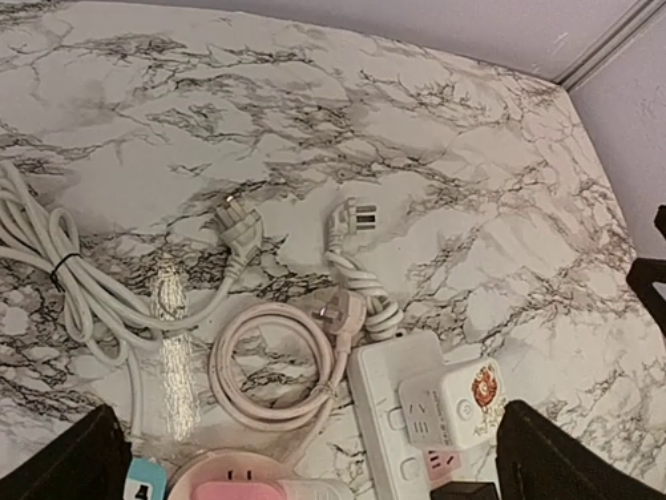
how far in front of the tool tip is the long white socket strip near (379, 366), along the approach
Something like 7.0 in.
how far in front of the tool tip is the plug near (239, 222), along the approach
Something like 9.2 in.
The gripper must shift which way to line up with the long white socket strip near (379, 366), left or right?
Right!
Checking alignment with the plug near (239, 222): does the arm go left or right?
Pretty sure it's left.
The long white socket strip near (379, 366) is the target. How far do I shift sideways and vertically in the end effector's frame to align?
It's 2.1 in to the right and 6.3 in down.
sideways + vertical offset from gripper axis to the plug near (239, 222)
To line the gripper up with the plug near (239, 222) in its own frame, it should move 2.0 in to the left and 2.6 in down.
